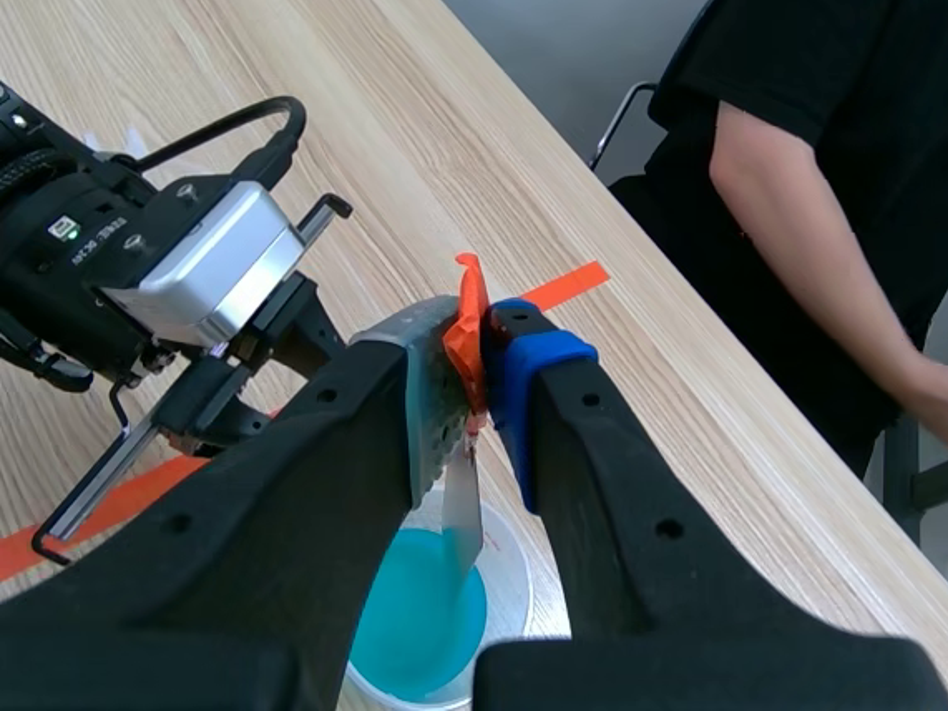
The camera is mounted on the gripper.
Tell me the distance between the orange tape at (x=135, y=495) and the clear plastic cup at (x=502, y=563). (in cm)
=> 20.1 cm
